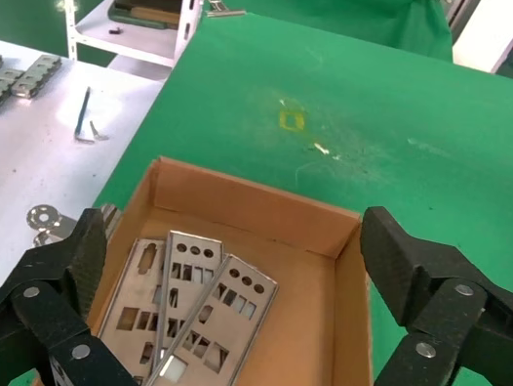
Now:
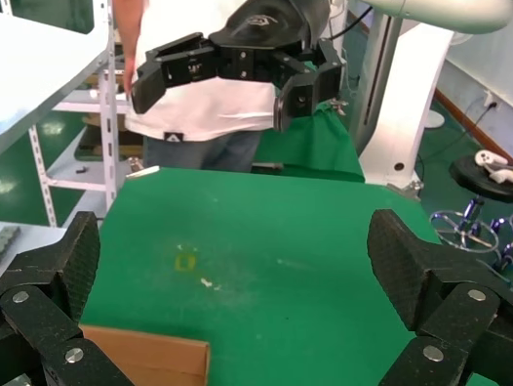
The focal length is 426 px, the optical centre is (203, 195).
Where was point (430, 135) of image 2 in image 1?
hidden
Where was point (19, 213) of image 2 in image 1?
hidden
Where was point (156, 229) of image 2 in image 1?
[251, 77]
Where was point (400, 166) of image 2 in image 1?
hidden
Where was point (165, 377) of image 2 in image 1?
[284, 252]
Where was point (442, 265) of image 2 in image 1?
on the gripper
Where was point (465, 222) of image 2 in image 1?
out of view
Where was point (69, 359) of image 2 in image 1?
on the gripper
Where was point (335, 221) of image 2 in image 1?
[471, 109]
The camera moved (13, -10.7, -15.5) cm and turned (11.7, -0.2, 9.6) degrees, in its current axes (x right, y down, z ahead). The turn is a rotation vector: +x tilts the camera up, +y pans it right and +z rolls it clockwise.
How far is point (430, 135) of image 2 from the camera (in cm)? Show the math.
Same point in image 1: hidden, so can't triangulate
Depth: about 313.0 cm
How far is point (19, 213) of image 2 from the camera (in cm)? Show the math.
Same point in image 1: hidden, so can't triangulate
Depth: about 213.4 cm
